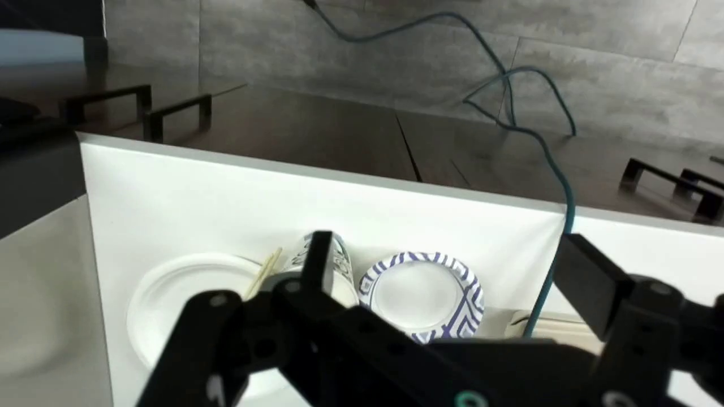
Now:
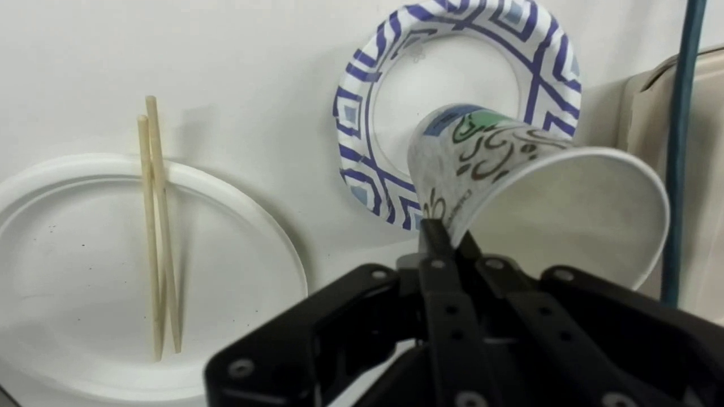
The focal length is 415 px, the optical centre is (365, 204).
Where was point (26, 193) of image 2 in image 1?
[194, 263]
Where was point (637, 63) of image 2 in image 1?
[522, 304]
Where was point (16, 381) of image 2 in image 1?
[116, 352]
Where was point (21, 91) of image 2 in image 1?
[218, 218]
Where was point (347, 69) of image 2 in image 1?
[373, 267]
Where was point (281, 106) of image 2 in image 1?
hidden
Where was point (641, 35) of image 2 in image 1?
[526, 292]
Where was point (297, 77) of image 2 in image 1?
[348, 254]
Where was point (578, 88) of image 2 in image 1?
[481, 312]
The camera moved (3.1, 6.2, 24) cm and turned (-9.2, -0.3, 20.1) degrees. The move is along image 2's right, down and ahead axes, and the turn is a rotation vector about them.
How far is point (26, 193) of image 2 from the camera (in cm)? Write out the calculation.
Match in image 1: (194, 263)
Lens distortion: small
Corrected for the turn = (194, 263) rotated by (9.2, 0.3, -20.1) degrees = (219, 251)
Parallax in x = 219 - 26 = 193 px
Pixels from centre = 219 - 365 = -146 px
Depth = (focal length * move right - pixels from centre * move ahead) / parallax = (415 * 3.1 - (-146) * 24) / 193 = (1286.5 - (-3504)) / 193 = 4790.5 / 193 = 24.8 cm
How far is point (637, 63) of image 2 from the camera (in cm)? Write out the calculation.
Match in image 1: (522, 304)
Lens distortion: small
Corrected for the turn = (522, 304) rotated by (9.2, 0.3, -20.1) degrees = (535, 178)
Parallax in y = 178 - 63 = 115 px
Pixels from centre = 178 - 204 = -26 px
Depth = (focal length * move down - pixels from centre * move ahead) / parallax = (415 * 6.2 - (-26) * 24) / 115 = (2573 - (-624)) / 115 = 3197 / 115 = 27.8 cm
